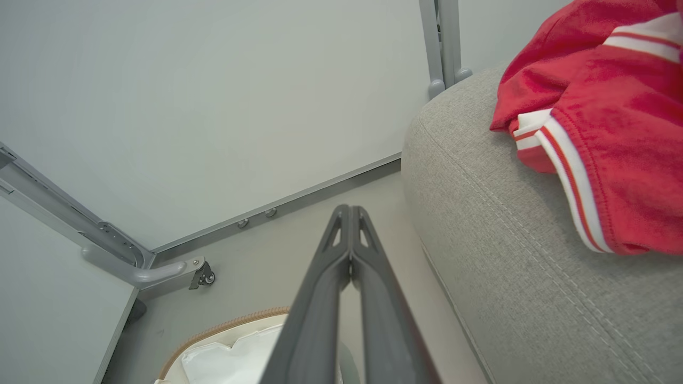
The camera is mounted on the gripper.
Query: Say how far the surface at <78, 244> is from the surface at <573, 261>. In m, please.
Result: Around 0.894 m
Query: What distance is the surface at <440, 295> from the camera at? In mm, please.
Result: Around 497 mm
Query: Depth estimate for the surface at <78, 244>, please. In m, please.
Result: Around 0.600 m
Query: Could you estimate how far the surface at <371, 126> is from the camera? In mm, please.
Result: Around 662 mm
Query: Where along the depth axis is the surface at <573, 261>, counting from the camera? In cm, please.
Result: Around 16.7 cm
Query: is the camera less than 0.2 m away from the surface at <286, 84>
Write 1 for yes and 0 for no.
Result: 0
